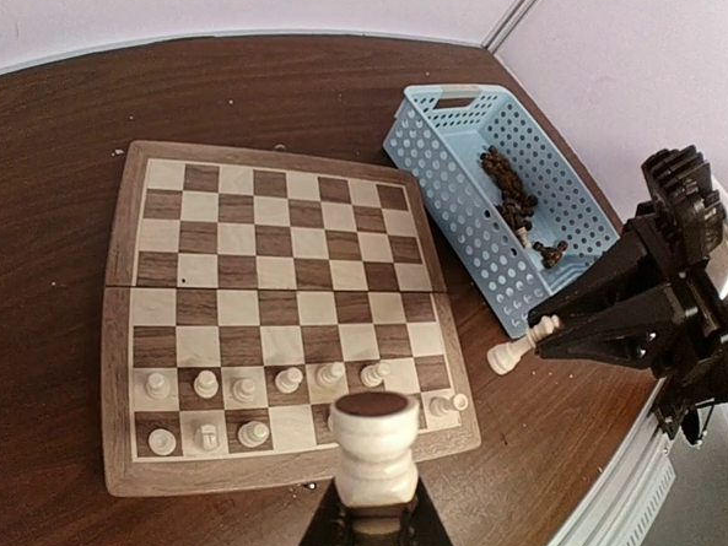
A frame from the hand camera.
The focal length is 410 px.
> I'd like the distance from the camera to point (476, 490). Give it in mm. Number only.
324
> distance camera point (356, 241)
Give it in mm. Number only.
364
> How far from the camera would you say point (384, 380) is? Give it in mm. Number only.
313
> depth of point (495, 298)
Give it in mm. Number only.
411
> If I'm looking through this camera, how far away is point (467, 120)? Give it in mm. Number only.
534
> Tell me the distance between the camera and point (620, 6). Give it in mm. Number only.
570
> Say the depth of point (381, 490). Give it in mm. Number only.
72
